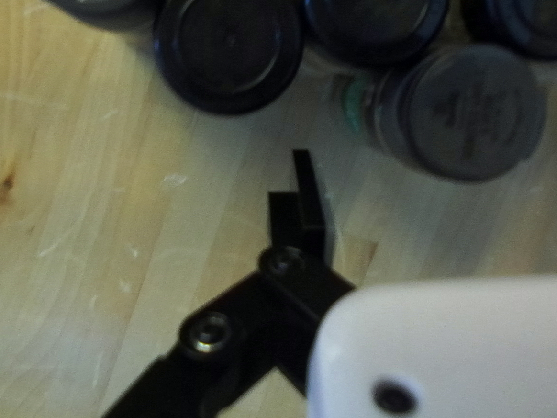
the grey-lidded jar at (474, 115) aperture needed (centimetres): 5.2
the grey-lidded jar at (474, 115) camera depth (centimetres): 15.0
